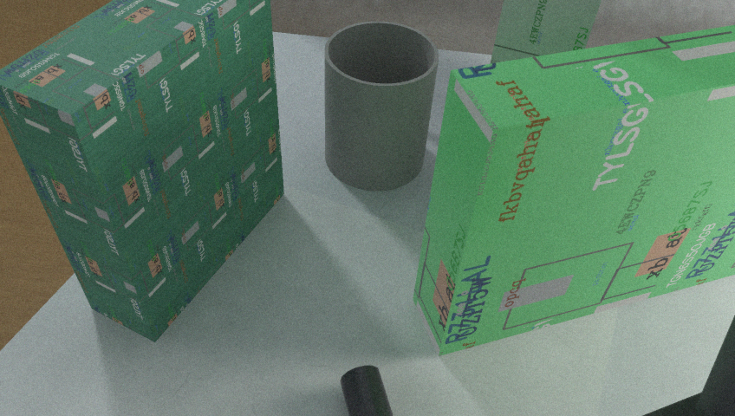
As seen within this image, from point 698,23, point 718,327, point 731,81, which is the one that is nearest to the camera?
point 731,81

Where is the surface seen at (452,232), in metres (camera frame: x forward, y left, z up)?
(0.376, -0.050, -0.014)

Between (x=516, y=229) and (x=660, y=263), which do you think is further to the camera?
(x=660, y=263)

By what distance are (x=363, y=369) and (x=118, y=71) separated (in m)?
0.23

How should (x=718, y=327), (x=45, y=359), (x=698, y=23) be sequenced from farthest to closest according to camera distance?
(x=698, y=23) → (x=718, y=327) → (x=45, y=359)

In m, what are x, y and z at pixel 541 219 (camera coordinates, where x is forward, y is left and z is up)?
(0.367, -0.099, -0.007)

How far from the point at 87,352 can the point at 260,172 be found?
0.18 metres

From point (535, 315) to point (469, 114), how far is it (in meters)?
0.19

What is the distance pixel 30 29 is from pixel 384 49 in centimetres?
204.8

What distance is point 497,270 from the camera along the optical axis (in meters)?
0.39

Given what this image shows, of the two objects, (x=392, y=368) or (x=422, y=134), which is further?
(x=422, y=134)

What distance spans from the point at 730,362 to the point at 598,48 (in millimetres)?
180

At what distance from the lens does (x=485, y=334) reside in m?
0.45

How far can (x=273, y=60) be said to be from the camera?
451mm

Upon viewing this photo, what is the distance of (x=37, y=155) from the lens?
34.5cm

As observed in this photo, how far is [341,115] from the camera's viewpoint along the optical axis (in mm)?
515

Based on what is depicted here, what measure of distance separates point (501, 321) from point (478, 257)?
87 millimetres

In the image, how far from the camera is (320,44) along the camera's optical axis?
0.71m

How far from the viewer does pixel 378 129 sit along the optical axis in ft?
1.67

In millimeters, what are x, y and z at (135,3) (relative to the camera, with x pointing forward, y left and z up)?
(373, 134, 119)

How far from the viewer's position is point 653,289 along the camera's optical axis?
19.00 inches

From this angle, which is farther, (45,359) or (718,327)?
(718,327)

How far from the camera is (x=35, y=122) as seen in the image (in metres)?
0.32
